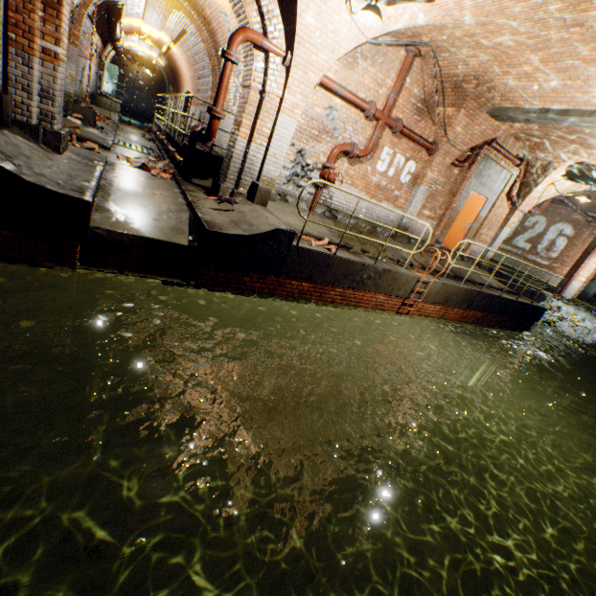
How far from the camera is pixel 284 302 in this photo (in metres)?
6.86

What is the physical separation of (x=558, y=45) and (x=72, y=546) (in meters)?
11.6

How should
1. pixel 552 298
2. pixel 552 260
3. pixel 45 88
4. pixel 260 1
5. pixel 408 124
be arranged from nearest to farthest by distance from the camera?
pixel 45 88 → pixel 260 1 → pixel 408 124 → pixel 552 298 → pixel 552 260

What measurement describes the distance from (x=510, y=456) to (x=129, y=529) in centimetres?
1289

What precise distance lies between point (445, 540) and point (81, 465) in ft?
27.4

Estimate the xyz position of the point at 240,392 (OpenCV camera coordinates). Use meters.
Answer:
(-1.45, 2.40, 7.75)

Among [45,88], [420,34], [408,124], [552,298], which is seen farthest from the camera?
[552,298]

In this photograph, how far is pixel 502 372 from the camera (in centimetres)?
1780

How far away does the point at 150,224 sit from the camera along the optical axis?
17.6ft

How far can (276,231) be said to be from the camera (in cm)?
580

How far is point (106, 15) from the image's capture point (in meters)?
12.6

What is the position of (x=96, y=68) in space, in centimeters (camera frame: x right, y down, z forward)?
(-1132, -1286, 1715)

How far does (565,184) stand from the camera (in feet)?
36.7

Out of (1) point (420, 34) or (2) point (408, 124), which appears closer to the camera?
(1) point (420, 34)

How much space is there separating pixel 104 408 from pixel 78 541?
217 centimetres

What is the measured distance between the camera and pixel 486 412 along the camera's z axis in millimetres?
13249

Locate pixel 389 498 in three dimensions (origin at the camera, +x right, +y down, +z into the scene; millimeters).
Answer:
(2387, 5254, 8015)

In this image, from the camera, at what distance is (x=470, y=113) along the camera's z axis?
8050 millimetres

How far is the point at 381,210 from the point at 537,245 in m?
16.0

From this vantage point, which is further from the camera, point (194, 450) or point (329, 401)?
point (329, 401)

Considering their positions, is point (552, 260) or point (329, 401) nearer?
point (329, 401)

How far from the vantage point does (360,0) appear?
546 centimetres

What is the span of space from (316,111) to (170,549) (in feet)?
31.0
